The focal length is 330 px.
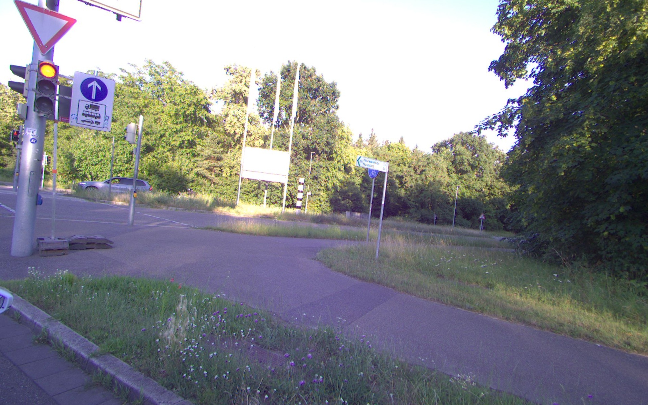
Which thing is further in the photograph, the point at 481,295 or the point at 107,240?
the point at 107,240

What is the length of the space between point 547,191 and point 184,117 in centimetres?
4849

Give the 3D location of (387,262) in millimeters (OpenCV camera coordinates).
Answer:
(1596, 1243, 8549)

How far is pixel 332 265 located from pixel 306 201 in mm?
40159

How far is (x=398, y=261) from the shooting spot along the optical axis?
336 inches

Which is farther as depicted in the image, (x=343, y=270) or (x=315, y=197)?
(x=315, y=197)

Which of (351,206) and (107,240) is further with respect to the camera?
(351,206)

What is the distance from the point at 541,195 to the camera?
865cm

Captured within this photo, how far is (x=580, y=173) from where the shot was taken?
9772 millimetres

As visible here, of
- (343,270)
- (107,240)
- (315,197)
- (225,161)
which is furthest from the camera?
(315,197)

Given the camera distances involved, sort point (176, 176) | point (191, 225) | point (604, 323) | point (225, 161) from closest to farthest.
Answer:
point (604, 323), point (191, 225), point (176, 176), point (225, 161)

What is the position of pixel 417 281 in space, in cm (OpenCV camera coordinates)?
(189, 139, 684)

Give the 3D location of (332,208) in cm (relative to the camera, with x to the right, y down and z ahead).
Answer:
(109, -48, 5091)

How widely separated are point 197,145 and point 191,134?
1817 mm

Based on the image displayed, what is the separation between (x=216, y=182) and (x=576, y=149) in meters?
41.7

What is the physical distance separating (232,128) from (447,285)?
41533 mm

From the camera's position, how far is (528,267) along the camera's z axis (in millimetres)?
10210

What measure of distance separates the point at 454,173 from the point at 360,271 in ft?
232

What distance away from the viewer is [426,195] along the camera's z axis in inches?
2472

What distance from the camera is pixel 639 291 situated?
7.31 meters

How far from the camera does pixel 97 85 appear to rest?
5.87m

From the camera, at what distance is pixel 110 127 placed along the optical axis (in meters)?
6.08

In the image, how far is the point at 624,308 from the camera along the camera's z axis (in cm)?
574
